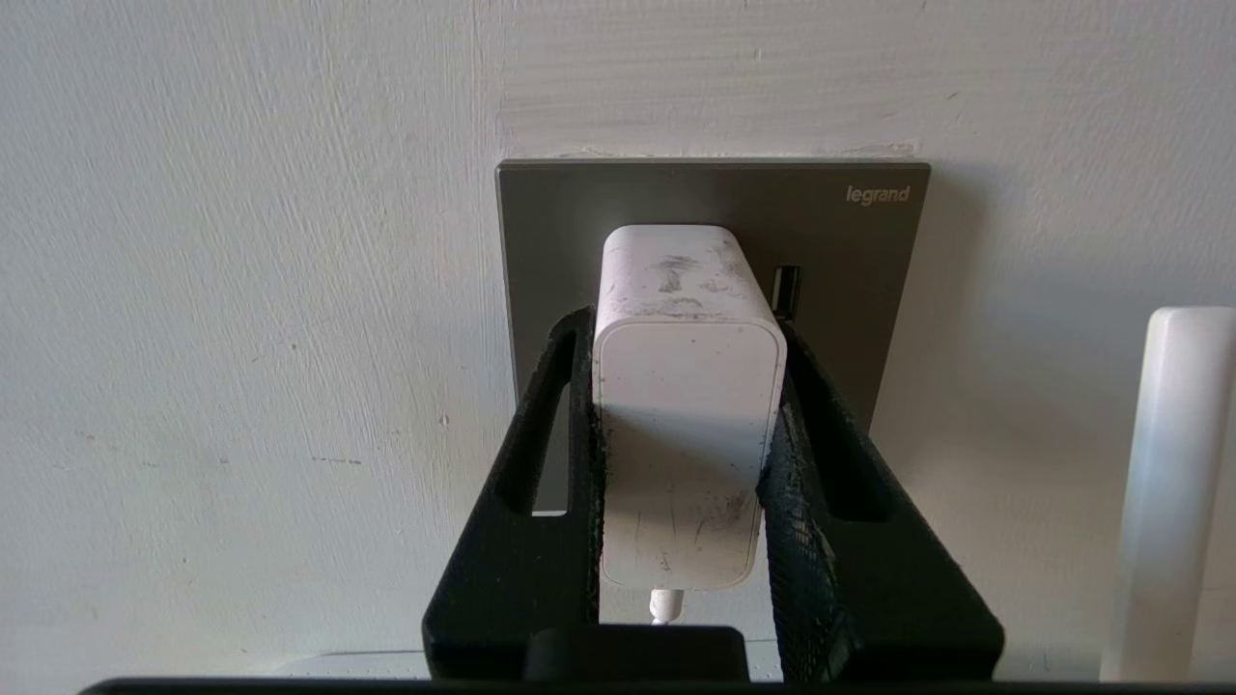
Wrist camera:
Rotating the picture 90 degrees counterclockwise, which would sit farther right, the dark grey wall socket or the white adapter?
the white adapter
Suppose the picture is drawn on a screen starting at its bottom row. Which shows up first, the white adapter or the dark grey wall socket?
the white adapter
